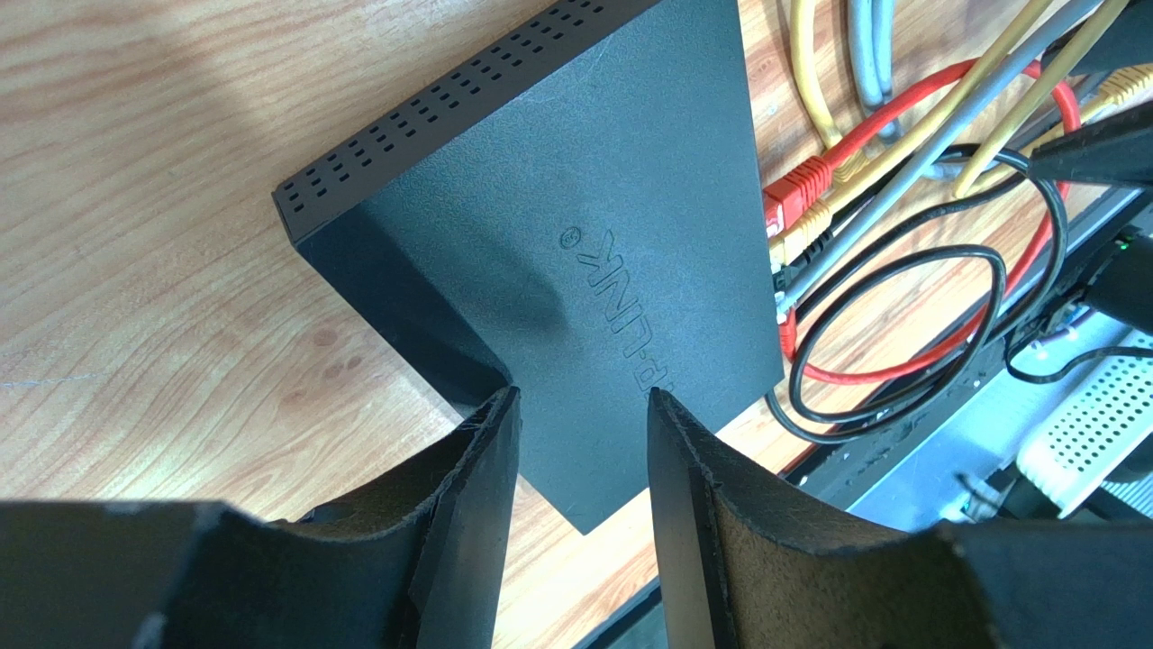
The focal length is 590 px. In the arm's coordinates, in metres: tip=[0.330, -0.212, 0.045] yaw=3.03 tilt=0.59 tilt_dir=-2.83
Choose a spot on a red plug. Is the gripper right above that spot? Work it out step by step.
Red plug: at (798, 187)
Going straight down, the gripper lands at: (557, 375)
Error right in the picture: about 0.090 m
Error up in the picture: about 0.031 m
Picture right, in the arm's axes = (cos(yaw), sin(yaw)) = (cos(3.03), sin(3.03)) = (-0.994, 0.111)
Picture up, in the arm's axes = (-sin(yaw), cos(yaw)) = (-0.111, -0.994)
Move = error right * picture right + error up * picture up = 0.090 * (-0.994, 0.111) + 0.031 * (-0.111, -0.994) = (-0.093, -0.021) m
New position = tip + move = (0.330, -0.212) + (-0.093, -0.021) = (0.237, -0.233) m
Distance to move = sqrt((-0.093)^2 + (-0.021)^2) = 0.095 m
Lined up (within 0.02 m)? 0.095 >= 0.02, so no
